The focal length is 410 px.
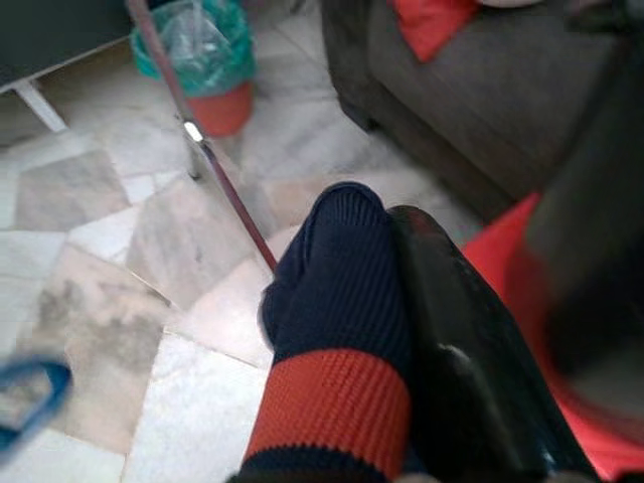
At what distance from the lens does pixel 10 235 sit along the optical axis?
1.004 metres

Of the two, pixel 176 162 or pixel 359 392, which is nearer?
pixel 359 392

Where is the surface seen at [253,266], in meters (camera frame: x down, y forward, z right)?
(0.067, 0.916, -0.161)

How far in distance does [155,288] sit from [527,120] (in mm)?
802

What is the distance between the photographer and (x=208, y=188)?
1036mm

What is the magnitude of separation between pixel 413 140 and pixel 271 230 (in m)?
0.387

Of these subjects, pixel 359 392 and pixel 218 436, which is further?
pixel 218 436

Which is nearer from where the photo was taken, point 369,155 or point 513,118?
point 513,118

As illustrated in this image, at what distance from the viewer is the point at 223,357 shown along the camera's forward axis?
0.819 m

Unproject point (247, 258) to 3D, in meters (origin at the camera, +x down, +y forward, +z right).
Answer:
(0.050, 0.928, -0.177)

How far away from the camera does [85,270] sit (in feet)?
3.084

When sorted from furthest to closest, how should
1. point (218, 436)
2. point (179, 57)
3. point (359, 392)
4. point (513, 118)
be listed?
point (179, 57) → point (218, 436) → point (513, 118) → point (359, 392)

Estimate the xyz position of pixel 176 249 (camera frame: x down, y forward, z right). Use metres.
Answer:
(0.030, 0.952, -0.348)

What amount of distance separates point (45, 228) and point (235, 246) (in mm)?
499

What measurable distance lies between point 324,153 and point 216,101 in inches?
11.75

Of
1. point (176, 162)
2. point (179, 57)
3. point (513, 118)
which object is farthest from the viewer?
point (176, 162)

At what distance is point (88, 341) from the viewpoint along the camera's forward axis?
0.851m

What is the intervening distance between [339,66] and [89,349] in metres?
0.853

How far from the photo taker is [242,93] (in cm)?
104.0

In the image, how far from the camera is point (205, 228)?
38.40 inches

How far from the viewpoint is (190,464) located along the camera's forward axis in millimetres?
727

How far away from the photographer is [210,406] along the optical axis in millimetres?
775

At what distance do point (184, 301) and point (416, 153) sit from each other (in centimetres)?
61.8
